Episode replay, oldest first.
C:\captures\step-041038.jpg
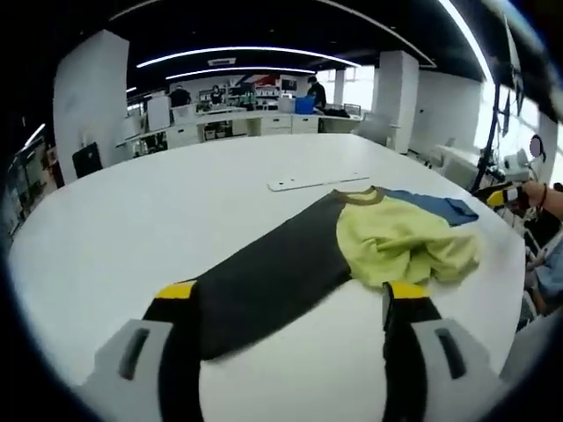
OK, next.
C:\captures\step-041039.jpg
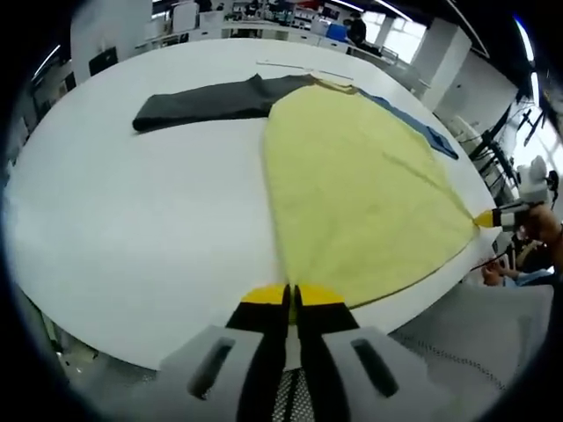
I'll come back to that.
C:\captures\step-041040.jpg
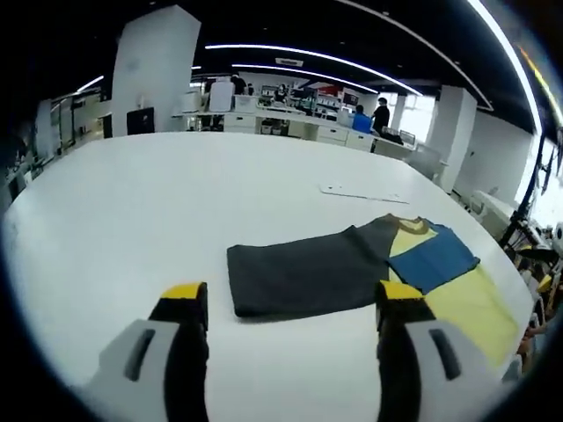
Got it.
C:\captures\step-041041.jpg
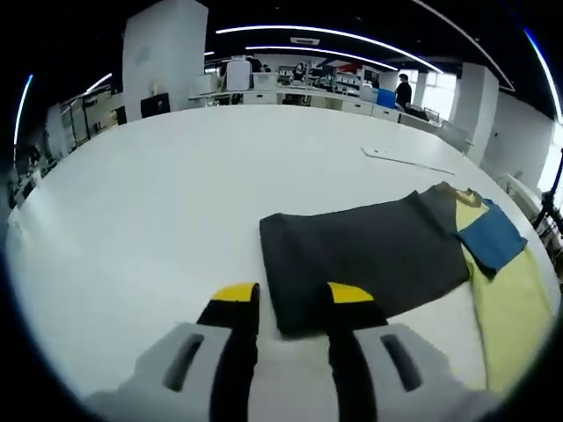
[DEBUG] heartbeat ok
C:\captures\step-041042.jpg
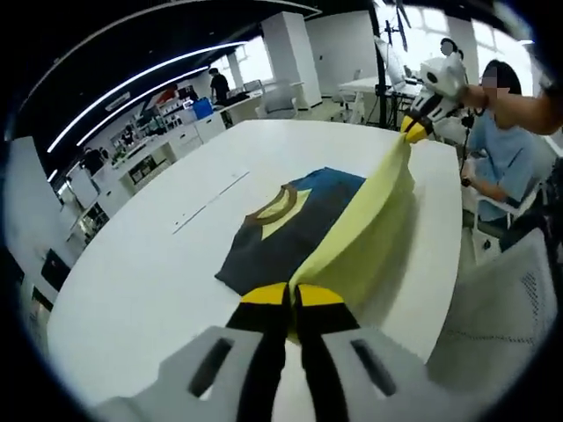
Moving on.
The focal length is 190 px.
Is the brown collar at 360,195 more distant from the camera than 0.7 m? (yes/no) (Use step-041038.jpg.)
no
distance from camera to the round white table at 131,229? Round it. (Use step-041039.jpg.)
Somewhere near 0.12 m.
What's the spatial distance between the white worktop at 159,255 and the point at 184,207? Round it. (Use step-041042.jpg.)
About 0.17 m, straight-line.
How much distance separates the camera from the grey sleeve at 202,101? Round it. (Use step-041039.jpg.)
Around 0.23 m.
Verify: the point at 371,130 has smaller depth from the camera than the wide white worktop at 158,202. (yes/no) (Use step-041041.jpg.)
no
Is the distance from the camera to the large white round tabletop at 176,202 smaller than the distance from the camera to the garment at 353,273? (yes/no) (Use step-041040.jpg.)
no
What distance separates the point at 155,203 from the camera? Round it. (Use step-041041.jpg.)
I'd estimate 0.19 m.
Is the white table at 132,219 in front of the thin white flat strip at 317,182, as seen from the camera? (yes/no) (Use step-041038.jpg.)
yes
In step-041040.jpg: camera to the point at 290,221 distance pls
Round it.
It's 0.32 m away.
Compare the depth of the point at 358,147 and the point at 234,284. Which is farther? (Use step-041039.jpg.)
Probably the point at 358,147.
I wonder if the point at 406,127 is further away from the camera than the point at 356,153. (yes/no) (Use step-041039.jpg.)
yes
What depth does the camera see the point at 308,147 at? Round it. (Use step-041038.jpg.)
Estimated at 0.72 m.
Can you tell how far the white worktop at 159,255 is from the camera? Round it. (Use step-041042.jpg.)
About 0.36 m from the camera.
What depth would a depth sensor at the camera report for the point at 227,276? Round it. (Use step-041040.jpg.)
Close to 0.21 m.
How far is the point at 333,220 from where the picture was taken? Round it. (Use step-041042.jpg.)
Its depth is about 0.33 m.
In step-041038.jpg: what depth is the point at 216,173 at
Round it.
About 0.49 m from the camera.
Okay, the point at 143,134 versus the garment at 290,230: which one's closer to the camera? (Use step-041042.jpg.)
Should be the garment at 290,230.
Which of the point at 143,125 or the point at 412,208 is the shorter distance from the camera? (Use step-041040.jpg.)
Pretty sure it's the point at 412,208.
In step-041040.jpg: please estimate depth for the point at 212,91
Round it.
The point at 212,91 sits about 1.72 m away.
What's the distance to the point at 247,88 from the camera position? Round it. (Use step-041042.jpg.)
The camera is 3.91 m from the point at 247,88.
